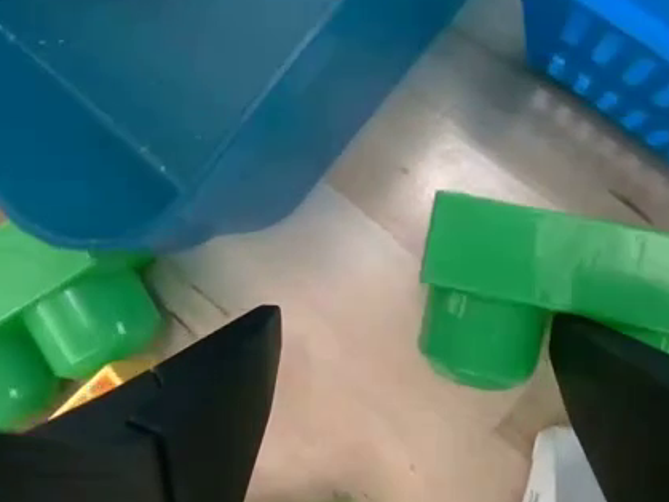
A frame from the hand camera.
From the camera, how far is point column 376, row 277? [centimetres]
The camera is 13.6 cm from point column 376, row 277.

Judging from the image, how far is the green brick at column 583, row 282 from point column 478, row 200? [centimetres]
It's about 2.5 cm.

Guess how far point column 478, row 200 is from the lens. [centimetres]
It's roughly 10.0 cm from the lens.

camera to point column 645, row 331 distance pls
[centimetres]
Estimated at 9.5 cm.

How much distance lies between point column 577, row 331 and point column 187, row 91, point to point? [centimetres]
Around 11.9 cm, point to point.

